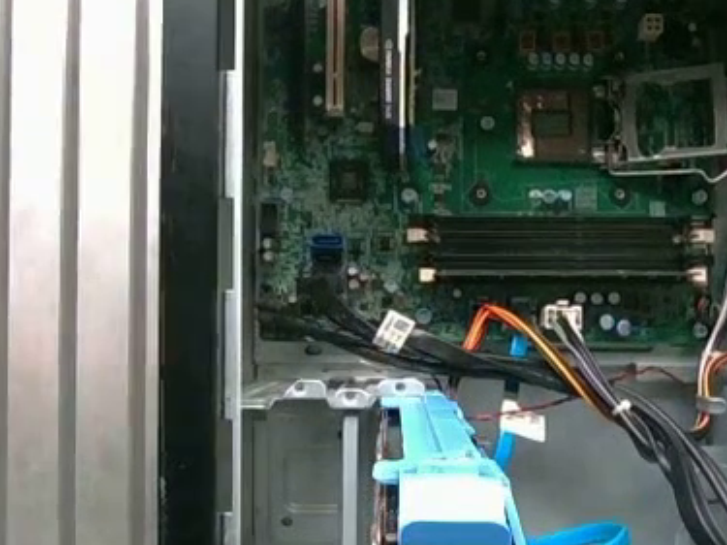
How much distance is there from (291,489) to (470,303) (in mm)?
143

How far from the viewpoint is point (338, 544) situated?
1.378 feet

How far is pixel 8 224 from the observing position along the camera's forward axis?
0.447 metres

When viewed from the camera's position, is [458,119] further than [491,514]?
Yes

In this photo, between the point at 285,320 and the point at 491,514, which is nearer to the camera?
the point at 491,514

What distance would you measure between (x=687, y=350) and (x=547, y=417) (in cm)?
8.5

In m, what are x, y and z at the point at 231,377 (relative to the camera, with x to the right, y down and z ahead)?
(-0.045, 0.036, 0.265)

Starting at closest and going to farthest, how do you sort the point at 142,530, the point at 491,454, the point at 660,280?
the point at 491,454 → the point at 660,280 → the point at 142,530

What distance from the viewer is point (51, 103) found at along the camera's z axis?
450mm

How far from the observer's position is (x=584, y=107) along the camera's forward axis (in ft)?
1.357

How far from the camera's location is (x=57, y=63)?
0.452m

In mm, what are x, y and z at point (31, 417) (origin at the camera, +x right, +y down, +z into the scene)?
(-187, 83, 437)

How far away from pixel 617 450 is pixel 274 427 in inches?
7.55

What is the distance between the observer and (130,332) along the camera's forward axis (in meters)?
0.437

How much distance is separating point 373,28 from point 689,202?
19.4 centimetres

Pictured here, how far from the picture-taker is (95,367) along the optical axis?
437 millimetres

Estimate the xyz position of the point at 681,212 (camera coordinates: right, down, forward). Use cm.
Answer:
(17.2, -3.2, 41.1)

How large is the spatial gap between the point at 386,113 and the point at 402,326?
0.316 feet

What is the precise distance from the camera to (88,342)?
1.438 feet

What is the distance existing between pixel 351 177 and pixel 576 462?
0.201 meters

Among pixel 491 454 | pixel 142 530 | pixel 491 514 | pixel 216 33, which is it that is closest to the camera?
pixel 491 514

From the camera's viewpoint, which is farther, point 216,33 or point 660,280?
point 660,280

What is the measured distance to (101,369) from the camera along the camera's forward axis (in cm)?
43.7
